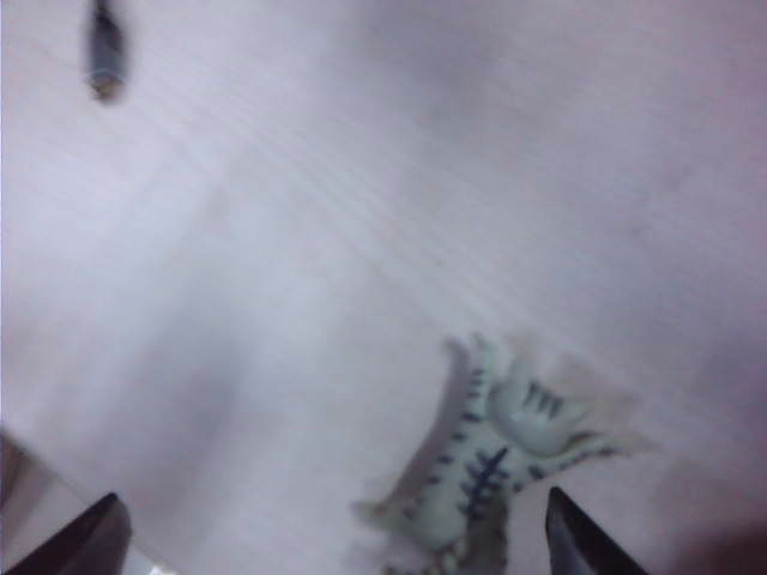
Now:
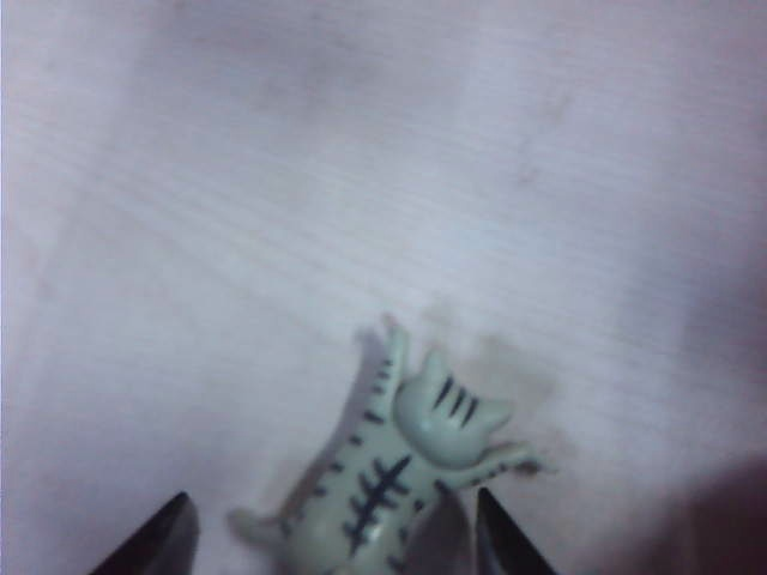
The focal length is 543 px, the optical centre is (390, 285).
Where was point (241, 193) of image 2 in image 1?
[388, 194]
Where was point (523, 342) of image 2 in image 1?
[601, 368]
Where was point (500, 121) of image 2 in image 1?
[622, 176]
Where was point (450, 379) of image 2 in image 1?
[534, 383]
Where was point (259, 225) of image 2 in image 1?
[397, 223]
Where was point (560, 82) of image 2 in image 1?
[685, 152]
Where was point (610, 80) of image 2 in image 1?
[731, 160]
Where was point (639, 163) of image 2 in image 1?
[742, 238]
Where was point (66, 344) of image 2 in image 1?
[229, 284]
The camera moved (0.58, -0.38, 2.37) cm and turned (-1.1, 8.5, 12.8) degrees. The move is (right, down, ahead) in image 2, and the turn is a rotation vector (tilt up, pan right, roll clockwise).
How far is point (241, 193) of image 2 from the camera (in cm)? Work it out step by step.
In image 1: (388, 194)
Lens distortion: small
Corrected for the turn = (388, 194) rotated by (1.1, -8.5, -12.8) degrees = (286, 194)
Shift in x = 286 - 241 = 45 px
Pixels from centre = 286 - 390 = -104 px
Depth = (focal length · move right - pixels from centre · move ahead) / shift = (543 · 0.58 - (-104) · 2.37) / 45 = (314.94 - (-246.48)) / 45 = 561.42 / 45 = 12.5 cm
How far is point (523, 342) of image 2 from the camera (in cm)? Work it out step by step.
In image 1: (601, 368)
Lens distortion: small
Corrected for the turn = (601, 368) rotated by (1.1, -8.5, -12.8) degrees = (524, 316)
Shift in y = 316 - 342 = -26 px
Pixels from centre = 316 - 285 = 31 px
Depth = (focal length · move down - pixels from centre · move ahead) / shift = (543 · (-0.38) - 31 · 2.37) / (-26) = (-206.34 - 73.47) / (-26) = -279.81 / (-26) = 10.8 cm
